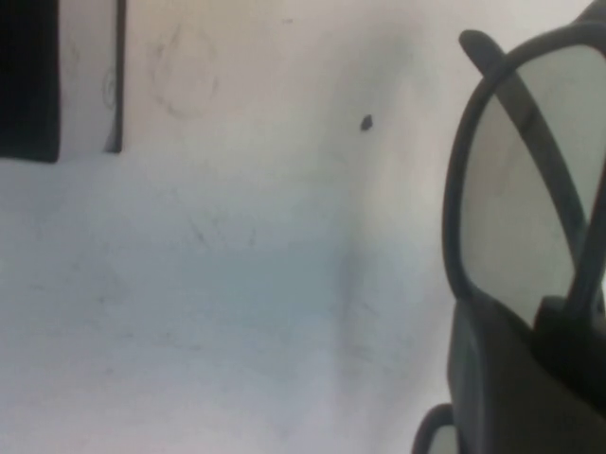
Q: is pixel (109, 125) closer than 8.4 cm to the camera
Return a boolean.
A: False
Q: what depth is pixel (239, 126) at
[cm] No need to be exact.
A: 16 cm
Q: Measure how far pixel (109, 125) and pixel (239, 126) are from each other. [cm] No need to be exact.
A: 4 cm
